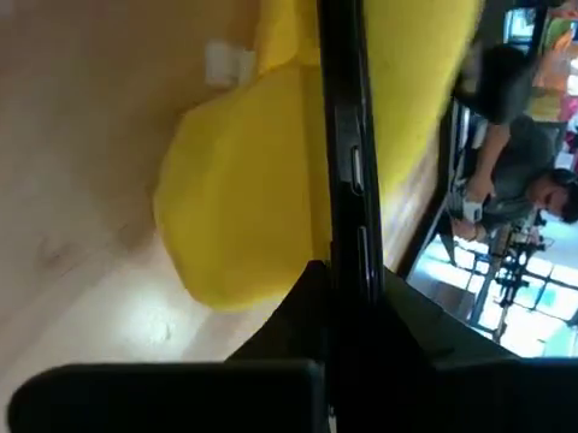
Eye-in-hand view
Q1. Estimate the distance from the camera to the spot at pixel (9, 120). Use a full sentence.
A1. The camera sees the spot at pixel (9, 120) at a depth of 5.5 inches.

Q2. Depth reading at the spot at pixel (312, 296)? Use a full sentence.
A2. Measured from the camera, the spot at pixel (312, 296) is 3.2 inches away.

Q3. Checking: how far is the spot at pixel (423, 184) from my camera right now? Use a full sentence.
A3. The estimated depth of the spot at pixel (423, 184) from the camera is 24.4 inches.

Q4. From this vantage point, how far off is the spot at pixel (63, 57)? Use a full sentence.
A4. In this image, the depth of the spot at pixel (63, 57) is roughly 5.8 inches.

Q5. Distance between the spot at pixel (63, 57) and the spot at pixel (423, 184) please
Use a full sentence.
A5. From the spot at pixel (63, 57) to the spot at pixel (423, 184) it is 22.0 inches.

Q6. camera to the spot at pixel (40, 35) distance pls
Use a full sentence.
A6. By my estimate, the spot at pixel (40, 35) is 5.5 inches from the camera.

Q7. What's the depth of the spot at pixel (113, 39) in this frame? Use a full sentence.
A7. The depth at the spot at pixel (113, 39) is 6.3 inches.

